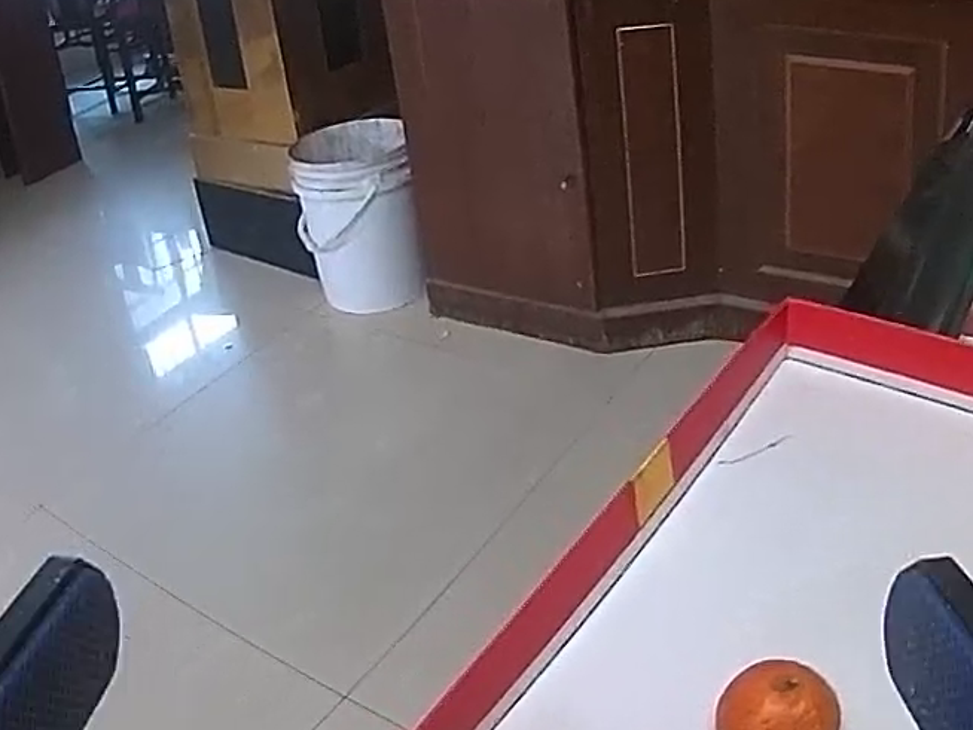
### i need the depth for the white bucket
Tell me briefly.
Its depth is about 190.1 cm.

### Estimate how far from the lens the orange at [780, 717] is. Tell me briefly.
Maybe 20.4 cm.

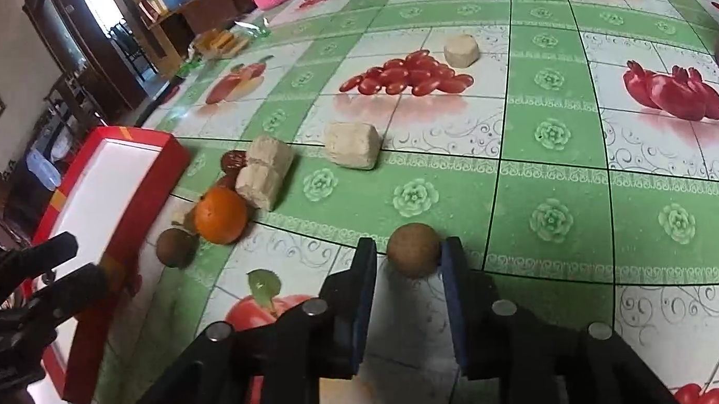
### i need the depth for the beige chunk at [351, 145]
Tell me briefly.
Its depth is about 16.3 cm.

### Estimate how far from the lens the pale chunk at [258, 183] is. Tell me briefly.
Maybe 16.3 cm.

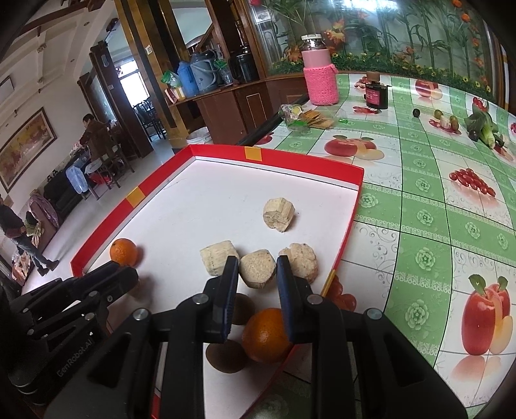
### i need the depth for the beige fruit chunk at [278, 211]
Tell me briefly.
Its depth is about 15.9 cm.

### Estimate how far from the lens the brown round fruit at [244, 306] is. Tell me briefly.
Maybe 11.8 cm.

